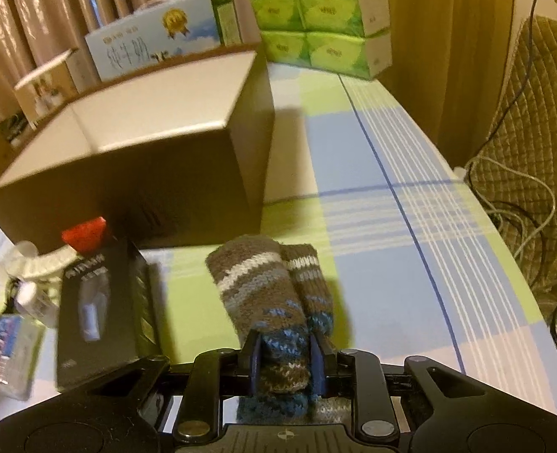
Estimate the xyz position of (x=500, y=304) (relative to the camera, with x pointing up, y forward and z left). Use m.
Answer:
(-0.054, 0.190, -0.169)

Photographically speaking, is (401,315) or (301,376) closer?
(301,376)

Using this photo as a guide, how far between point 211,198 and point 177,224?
0.05 meters

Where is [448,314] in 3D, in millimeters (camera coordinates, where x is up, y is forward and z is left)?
(-61, 194, -123)

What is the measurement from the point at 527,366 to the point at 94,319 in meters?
0.32

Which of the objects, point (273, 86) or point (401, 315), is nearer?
point (401, 315)

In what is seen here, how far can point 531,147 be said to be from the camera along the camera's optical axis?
480mm

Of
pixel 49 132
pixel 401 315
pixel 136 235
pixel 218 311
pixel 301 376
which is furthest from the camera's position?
pixel 49 132

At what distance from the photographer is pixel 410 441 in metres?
0.05

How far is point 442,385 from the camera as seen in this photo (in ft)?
0.22

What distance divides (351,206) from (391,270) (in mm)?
76

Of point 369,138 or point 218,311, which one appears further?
point 369,138

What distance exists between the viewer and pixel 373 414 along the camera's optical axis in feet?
0.19

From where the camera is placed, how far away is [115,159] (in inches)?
8.13

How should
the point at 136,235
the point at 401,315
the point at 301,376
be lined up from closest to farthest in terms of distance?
the point at 301,376 → the point at 401,315 → the point at 136,235

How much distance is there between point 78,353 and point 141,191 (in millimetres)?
132

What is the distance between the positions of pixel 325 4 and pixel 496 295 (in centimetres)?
47.2

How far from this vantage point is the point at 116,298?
20.2cm

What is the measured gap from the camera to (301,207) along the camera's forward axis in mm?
290

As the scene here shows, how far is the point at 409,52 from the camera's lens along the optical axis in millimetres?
591

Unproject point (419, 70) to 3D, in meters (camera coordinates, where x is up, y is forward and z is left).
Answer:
(0.379, 0.622, -0.328)

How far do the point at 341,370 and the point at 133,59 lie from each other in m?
0.58

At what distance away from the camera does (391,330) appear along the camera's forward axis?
195mm
